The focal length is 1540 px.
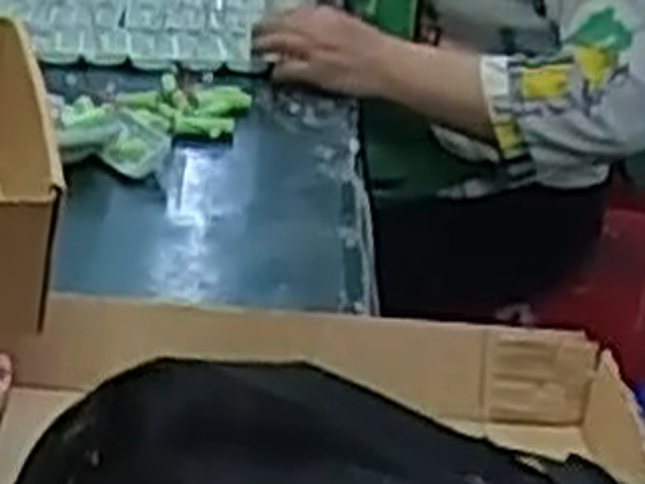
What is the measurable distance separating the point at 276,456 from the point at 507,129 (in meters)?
0.76

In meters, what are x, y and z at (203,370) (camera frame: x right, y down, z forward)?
(-0.050, 0.054, 0.653)

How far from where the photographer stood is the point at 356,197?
1.17 meters

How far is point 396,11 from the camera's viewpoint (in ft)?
5.21

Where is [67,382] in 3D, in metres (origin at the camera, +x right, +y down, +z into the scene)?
(-0.141, 0.078, 0.845)

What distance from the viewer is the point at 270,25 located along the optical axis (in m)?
1.40

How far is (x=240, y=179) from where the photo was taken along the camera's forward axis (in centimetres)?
117.9

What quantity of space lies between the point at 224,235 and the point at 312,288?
0.08m

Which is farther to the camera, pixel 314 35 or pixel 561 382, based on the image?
pixel 314 35

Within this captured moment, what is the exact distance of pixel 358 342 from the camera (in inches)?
33.18

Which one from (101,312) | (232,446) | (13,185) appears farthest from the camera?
(101,312)

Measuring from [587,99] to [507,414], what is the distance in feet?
1.73

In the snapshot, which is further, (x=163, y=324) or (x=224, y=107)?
(x=224, y=107)

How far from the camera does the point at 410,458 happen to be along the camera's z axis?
672 millimetres

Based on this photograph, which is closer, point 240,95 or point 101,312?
point 101,312

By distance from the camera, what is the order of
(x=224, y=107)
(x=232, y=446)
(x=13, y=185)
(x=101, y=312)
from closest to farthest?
(x=232, y=446) → (x=13, y=185) → (x=101, y=312) → (x=224, y=107)

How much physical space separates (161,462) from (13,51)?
0.22m

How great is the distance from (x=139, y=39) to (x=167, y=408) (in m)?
0.94

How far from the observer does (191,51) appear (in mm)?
1481

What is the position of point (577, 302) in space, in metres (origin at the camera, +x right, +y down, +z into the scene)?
(0.282, 0.066, 1.733)

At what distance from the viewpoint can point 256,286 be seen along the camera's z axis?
1028 mm

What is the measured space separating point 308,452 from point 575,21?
2.491ft

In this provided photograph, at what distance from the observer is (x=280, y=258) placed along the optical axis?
41.68 inches
